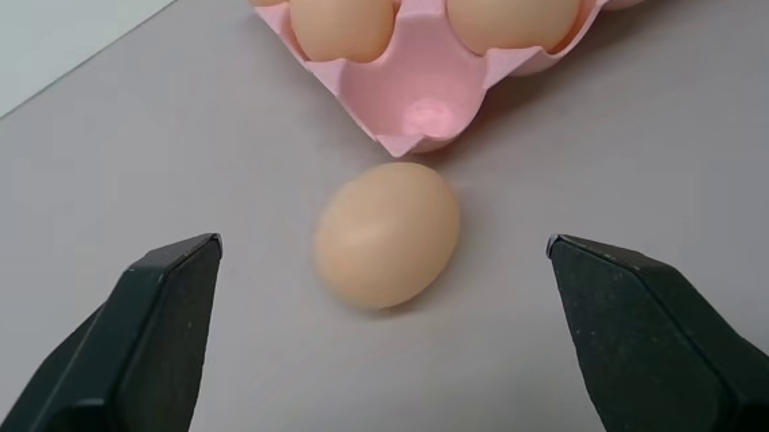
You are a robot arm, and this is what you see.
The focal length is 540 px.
The distance between the lens and the empty cup is 19.3 cm.
From the viewpoint of this photo, the egg is 14.3 cm away.
The estimated width of the egg is 4.4 cm.
The egg and the empty cup sit about 6.8 cm from each other.
